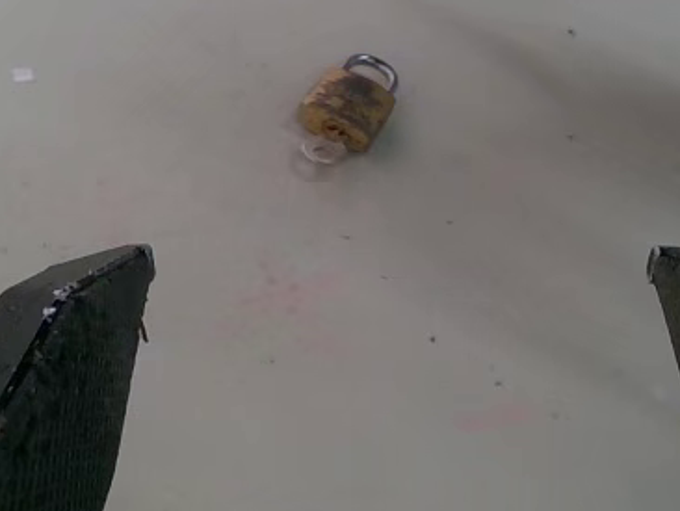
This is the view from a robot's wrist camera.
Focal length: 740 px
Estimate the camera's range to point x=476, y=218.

7.9 inches

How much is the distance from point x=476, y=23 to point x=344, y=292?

5.6 inches

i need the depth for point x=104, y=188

6.6 inches

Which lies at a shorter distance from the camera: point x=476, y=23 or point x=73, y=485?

point x=73, y=485

